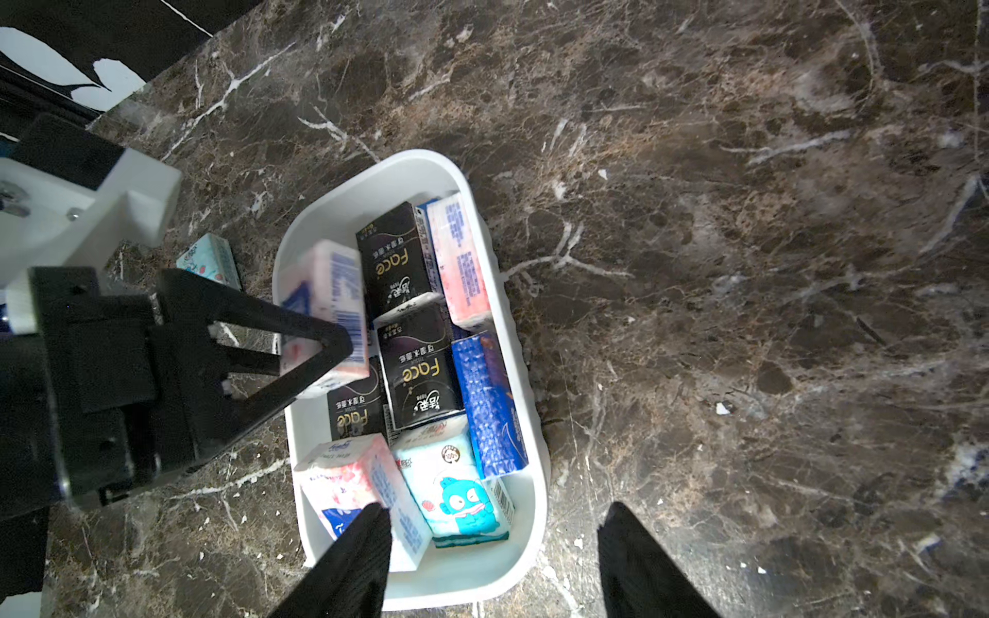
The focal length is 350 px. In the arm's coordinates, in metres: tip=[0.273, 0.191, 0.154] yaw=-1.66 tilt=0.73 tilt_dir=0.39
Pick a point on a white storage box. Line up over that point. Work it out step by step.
White storage box: at (461, 573)
Spot straight below the gripper: (575, 438)
Offset right in the picture: about -0.056 m
Offset up in the picture: about -0.064 m
Picture right, in the arm's axes = (cos(yaw), sin(yaw)) = (cos(-1.66), sin(-1.66)) = (-0.089, -0.996)
Picture up, in the arm's axes = (-sin(yaw), cos(yaw)) = (0.996, -0.089)
Move = offset right * picture right + offset up * picture up = -0.056 * (-0.089, -0.996) + (-0.064) * (0.996, -0.089) = (-0.059, 0.061) m
New position = tip + move = (0.273, 0.191) + (-0.059, 0.061) = (0.214, 0.252) m
Length of the move = sqrt((-0.059)^2 + 0.061^2) = 0.085 m
Lined up to begin with (within 0.02 m)? 0.085 >= 0.02, so no
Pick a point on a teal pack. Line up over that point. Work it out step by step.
Teal pack: at (465, 505)
Spot straight below the gripper: (575, 438)
Offset right in the picture: about -0.058 m
Offset up in the picture: about -0.034 m
Picture right, in the arm's axes = (cos(yaw), sin(yaw)) = (cos(-1.66), sin(-1.66)) = (-0.089, -0.996)
Picture up, in the arm's axes = (-sin(yaw), cos(yaw)) = (0.996, -0.089)
Move = offset right * picture right + offset up * picture up = -0.058 * (-0.089, -0.996) + (-0.034) * (0.996, -0.089) = (-0.029, 0.061) m
New position = tip + move = (0.273, 0.191) + (-0.029, 0.061) = (0.244, 0.252) m
Length of the move = sqrt((-0.029)^2 + 0.061^2) = 0.068 m
Lined up to begin with (within 0.02 m)? 0.068 >= 0.02, so no
